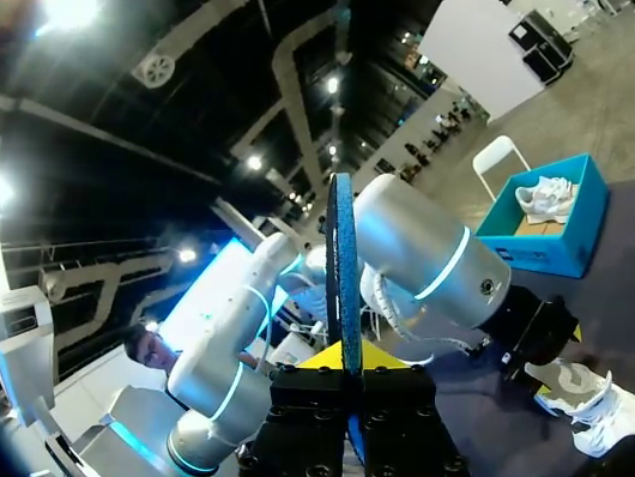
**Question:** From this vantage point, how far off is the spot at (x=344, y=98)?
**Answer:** It's about 6.86 m away.

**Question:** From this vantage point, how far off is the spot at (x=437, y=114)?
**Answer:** It's about 6.00 m away.

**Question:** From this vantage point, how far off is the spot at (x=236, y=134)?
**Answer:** It's about 5.46 m away.

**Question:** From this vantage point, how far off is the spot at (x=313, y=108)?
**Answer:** It's about 6.56 m away.

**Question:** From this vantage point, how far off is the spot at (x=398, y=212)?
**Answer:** It's about 0.23 m away.

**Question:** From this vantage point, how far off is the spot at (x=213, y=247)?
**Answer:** It's about 6.58 m away.

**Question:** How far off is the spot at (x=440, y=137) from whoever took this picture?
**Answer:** It's 6.21 m away.

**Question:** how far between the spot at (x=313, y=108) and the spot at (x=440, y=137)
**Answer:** Estimated: 3.73 m.

